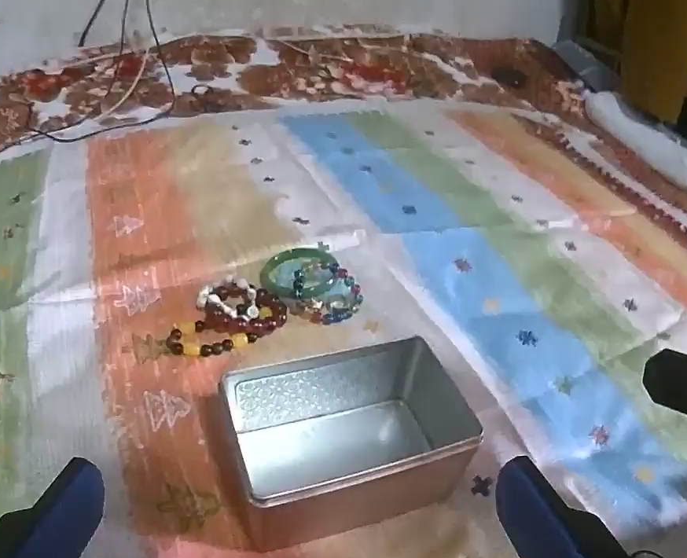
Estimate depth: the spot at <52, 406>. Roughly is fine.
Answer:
303 mm
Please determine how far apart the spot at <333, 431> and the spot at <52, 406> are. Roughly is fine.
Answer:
212 mm
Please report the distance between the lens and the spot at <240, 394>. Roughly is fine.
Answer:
286 mm
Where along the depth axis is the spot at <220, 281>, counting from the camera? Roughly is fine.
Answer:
444 mm
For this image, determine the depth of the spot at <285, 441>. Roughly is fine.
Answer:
315 mm
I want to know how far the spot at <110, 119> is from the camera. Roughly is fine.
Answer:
730 mm
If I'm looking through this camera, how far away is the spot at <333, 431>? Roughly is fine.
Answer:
327 mm
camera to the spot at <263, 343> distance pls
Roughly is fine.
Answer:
393 mm
